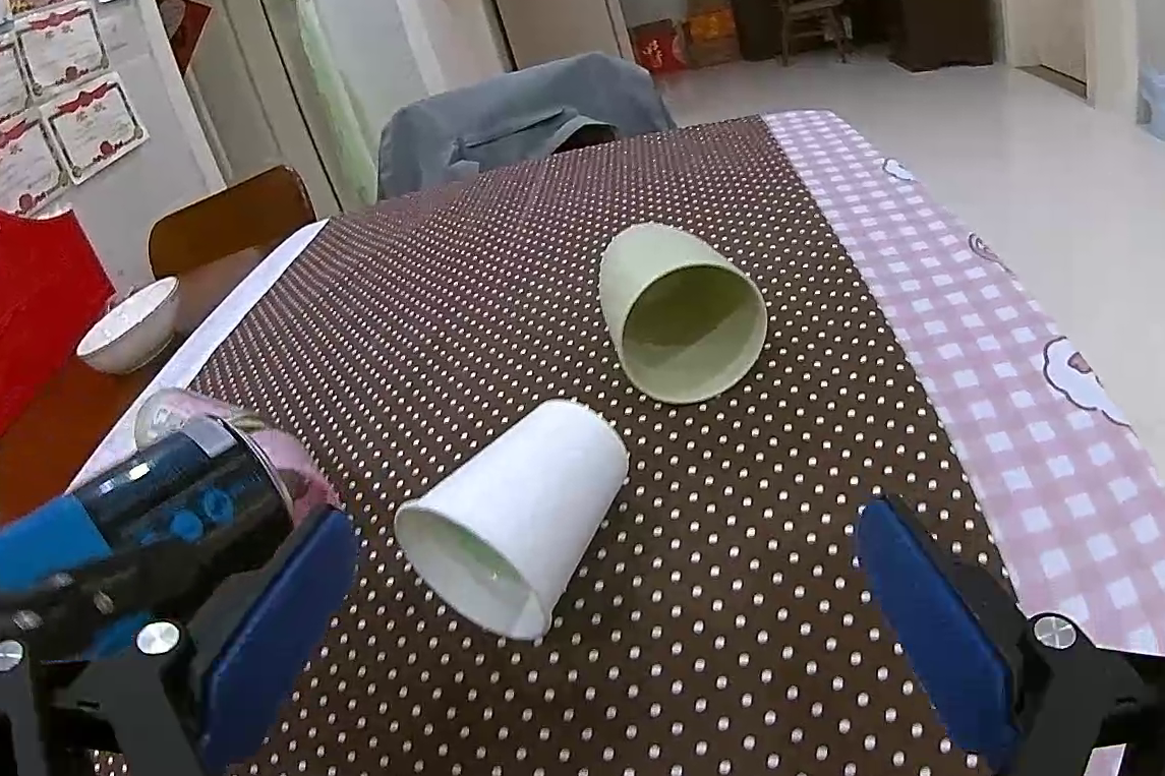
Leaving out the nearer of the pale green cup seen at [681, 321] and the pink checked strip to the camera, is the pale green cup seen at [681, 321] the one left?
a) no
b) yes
b

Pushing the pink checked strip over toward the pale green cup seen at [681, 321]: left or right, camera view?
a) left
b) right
a

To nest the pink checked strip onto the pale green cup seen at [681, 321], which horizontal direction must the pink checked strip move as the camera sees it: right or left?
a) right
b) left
b

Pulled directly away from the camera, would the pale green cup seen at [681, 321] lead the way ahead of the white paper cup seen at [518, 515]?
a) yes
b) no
a

